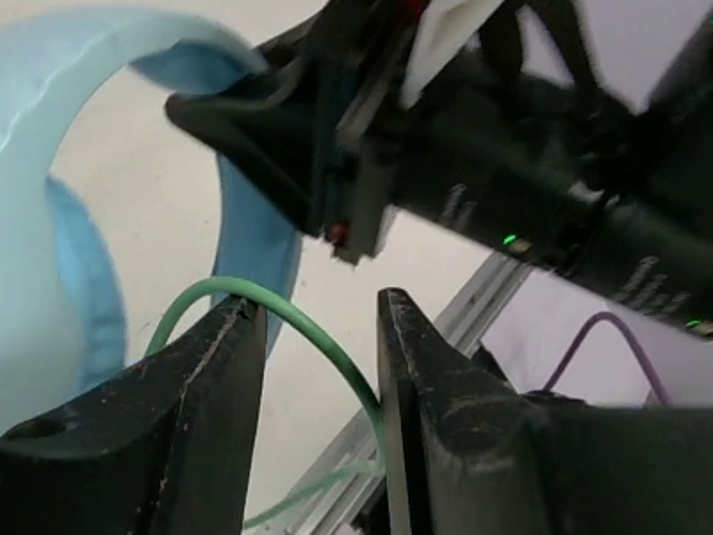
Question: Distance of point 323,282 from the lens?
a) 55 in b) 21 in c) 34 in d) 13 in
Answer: b

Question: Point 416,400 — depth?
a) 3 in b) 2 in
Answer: a

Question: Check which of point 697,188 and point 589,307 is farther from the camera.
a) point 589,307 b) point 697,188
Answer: a

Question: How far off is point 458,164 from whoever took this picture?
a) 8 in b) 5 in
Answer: a

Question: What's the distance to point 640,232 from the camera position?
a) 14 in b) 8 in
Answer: b

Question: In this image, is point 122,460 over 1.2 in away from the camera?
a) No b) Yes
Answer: b

